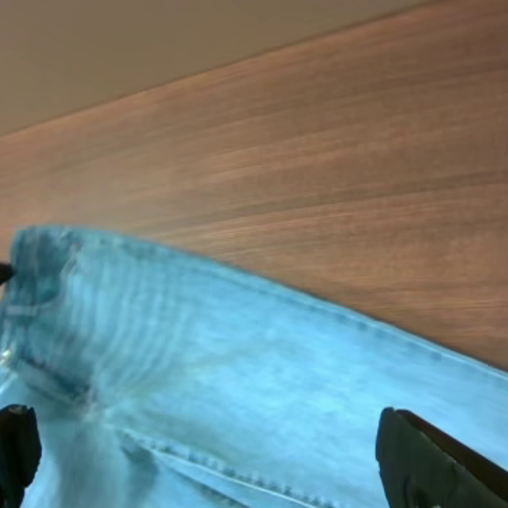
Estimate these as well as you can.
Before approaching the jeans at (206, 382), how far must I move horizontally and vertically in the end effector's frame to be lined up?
You'd move 0.3 centimetres to the left and 24.9 centimetres down.
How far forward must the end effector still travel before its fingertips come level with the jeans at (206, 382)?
31.8 centimetres in the pointing direction.
